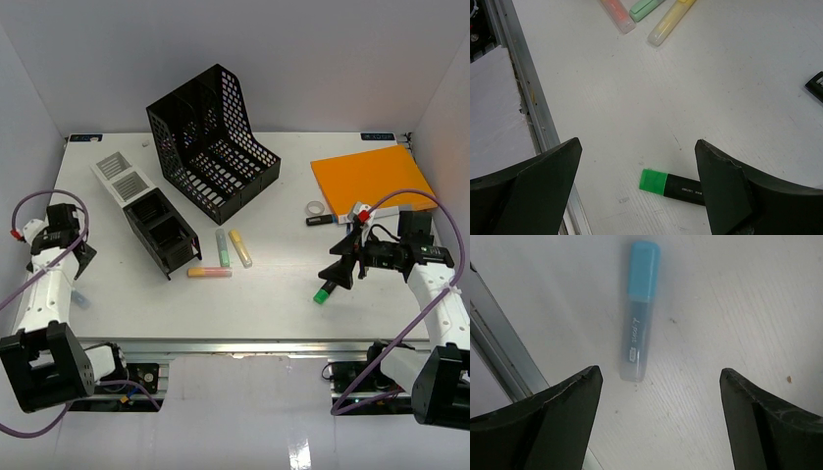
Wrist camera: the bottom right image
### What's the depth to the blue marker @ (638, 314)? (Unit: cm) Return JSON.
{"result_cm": 21.7}

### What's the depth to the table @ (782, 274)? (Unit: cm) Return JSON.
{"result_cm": 21.7}

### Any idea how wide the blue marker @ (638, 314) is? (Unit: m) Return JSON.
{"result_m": 0.023}

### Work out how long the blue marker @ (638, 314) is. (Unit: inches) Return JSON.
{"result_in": 4.7}

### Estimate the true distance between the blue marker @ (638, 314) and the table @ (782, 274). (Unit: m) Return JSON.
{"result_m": 0.124}

